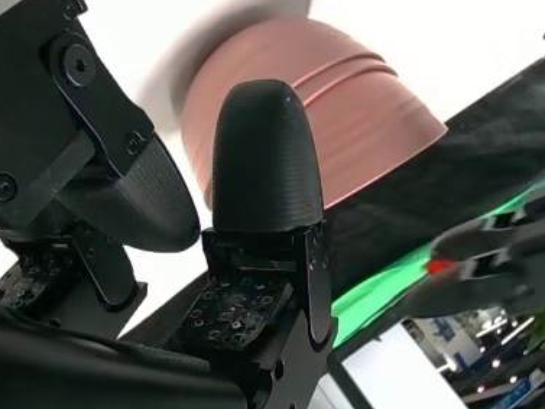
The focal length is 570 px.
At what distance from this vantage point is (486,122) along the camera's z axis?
41.32 inches

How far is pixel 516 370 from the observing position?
183.59 inches

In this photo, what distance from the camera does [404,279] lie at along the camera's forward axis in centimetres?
101.2

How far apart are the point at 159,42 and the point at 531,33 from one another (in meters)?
0.556

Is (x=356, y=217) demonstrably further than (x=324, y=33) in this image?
Yes

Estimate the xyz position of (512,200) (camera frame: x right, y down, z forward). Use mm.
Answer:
(413, -7, 991)

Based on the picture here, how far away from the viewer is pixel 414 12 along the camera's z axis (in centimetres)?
43.9

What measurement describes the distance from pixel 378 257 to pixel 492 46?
396 millimetres

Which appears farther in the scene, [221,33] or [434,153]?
[434,153]

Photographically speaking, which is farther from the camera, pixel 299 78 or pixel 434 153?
pixel 434 153

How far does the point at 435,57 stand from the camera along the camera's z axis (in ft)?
1.819

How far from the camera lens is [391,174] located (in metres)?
0.987

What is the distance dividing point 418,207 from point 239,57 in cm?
72.0

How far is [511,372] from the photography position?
15.350ft

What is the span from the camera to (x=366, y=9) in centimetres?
38.6

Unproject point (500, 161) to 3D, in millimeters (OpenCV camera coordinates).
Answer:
(403, -76, 1019)

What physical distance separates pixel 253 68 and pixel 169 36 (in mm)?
46

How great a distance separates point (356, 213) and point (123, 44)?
0.724m

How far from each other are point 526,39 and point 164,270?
20.03 inches

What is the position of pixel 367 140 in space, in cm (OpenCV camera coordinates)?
(4.6, -3.1, 28.2)

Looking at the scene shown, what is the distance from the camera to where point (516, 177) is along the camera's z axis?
3.312 ft
